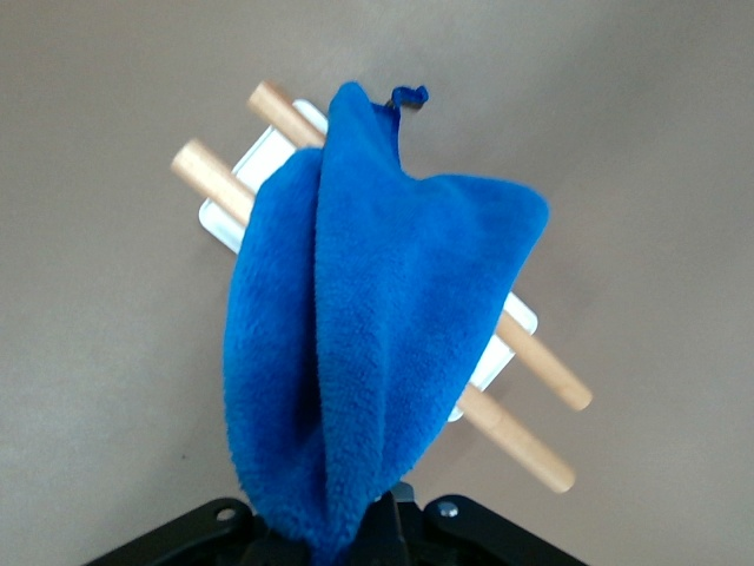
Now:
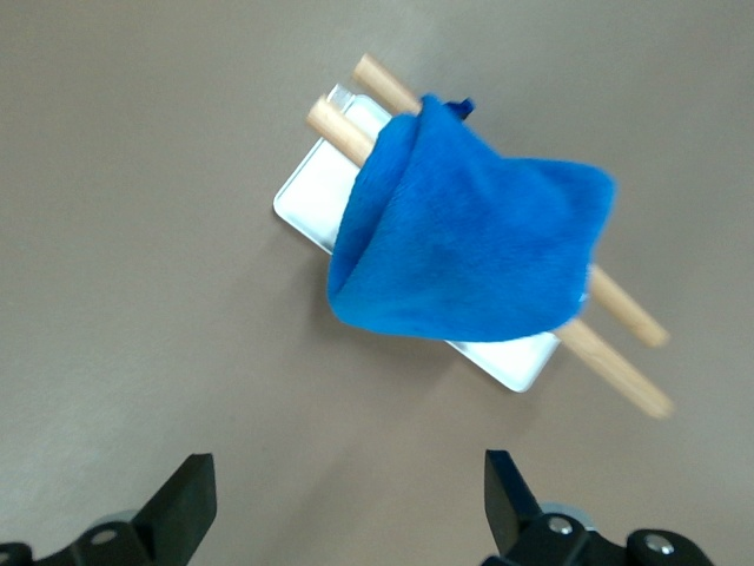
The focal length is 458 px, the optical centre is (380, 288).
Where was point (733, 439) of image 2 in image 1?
[678, 480]
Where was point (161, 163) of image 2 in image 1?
[82, 163]
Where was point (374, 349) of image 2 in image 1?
hidden
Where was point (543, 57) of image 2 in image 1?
[516, 63]
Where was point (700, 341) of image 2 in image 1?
[657, 380]
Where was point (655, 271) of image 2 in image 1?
[617, 306]
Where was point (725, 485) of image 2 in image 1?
[662, 523]
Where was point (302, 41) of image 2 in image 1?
[240, 34]
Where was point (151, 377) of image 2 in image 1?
[69, 382]
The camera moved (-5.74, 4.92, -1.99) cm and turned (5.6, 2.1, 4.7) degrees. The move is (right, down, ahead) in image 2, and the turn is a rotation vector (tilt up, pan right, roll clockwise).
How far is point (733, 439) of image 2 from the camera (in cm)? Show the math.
Match in image 1: (678, 480)
Lens distortion: small
With the camera's turn undone = (678, 480) rotated by (-5.6, -2.1, -4.7) degrees = (684, 504)
Parallax in y = 504 - 439 = 65 px
Pixels from centre = 504 - 288 = 216 px
Depth = (focal length * move down - pixels from centre * move ahead) / parallax = (458 * 4.92 - 216 * (-1.99)) / 65 = (2253.36 - (-429.84)) / 65 = 2683.2 / 65 = 41.3 cm
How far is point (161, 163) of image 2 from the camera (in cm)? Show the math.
Match in image 1: (82, 163)
Lens distortion: small
With the camera's turn undone = (82, 163) rotated by (-5.6, -2.1, -4.7) degrees = (56, 233)
Parallax in x = 56 - 161 = -105 px
Pixels from centre = 56 - 380 = -324 px
Depth = (focal length * move right - pixels from centre * move ahead) / parallax = (458 * (-5.74) - (-324) * (-1.99)) / (-105) = (-2628.92 - 644.76) / (-105) = -3273.68 / (-105) = 31.2 cm
